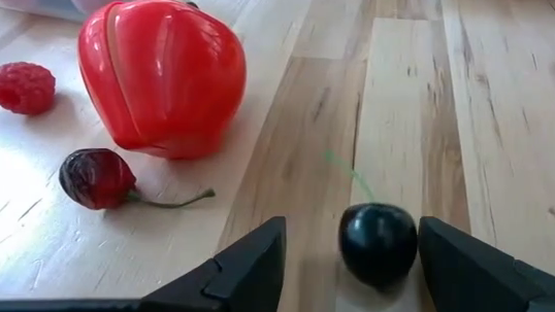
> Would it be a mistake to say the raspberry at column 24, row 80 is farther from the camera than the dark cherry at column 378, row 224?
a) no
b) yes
a
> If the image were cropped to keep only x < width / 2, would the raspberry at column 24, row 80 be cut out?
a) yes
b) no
b
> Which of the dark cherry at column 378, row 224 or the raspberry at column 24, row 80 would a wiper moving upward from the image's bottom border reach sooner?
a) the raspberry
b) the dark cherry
b
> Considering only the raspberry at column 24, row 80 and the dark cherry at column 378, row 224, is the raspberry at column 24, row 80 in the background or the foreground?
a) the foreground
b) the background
b
